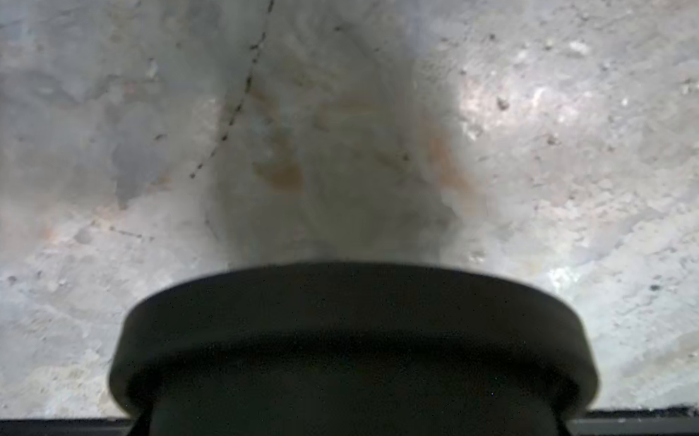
Taking depth into account, what's the distance between the point at (547, 51) and the point at (561, 392)?
A) 3 cm
B) 2 cm
C) 7 cm
C
Give an estimate of the distance between the point at (253, 66) and the point at (405, 129).
A) 7 cm
B) 4 cm
C) 11 cm
D) 19 cm
B
I'd like the distance from the camera to the point at (561, 392).
A) 32 cm
B) 16 cm
C) 8 cm
C
How far is the point at (234, 143) from me, looking through this camera?
A) 27 cm
B) 18 cm
C) 12 cm
D) 8 cm
C
What is the direct line distance between the point at (630, 136) and the point at (539, 103)? A rough figure will do.
3 cm
How far does the camera sit from the point at (539, 103)?
A) 7 cm
B) 18 cm
C) 11 cm
C
How far does the point at (253, 66) lie from the point of view of this shot?
A) 3 cm
B) 2 cm
C) 10 cm
D) 6 cm
C
the depth at the point at (630, 136)?
A) 12 cm
B) 2 cm
C) 7 cm
D) 4 cm
A
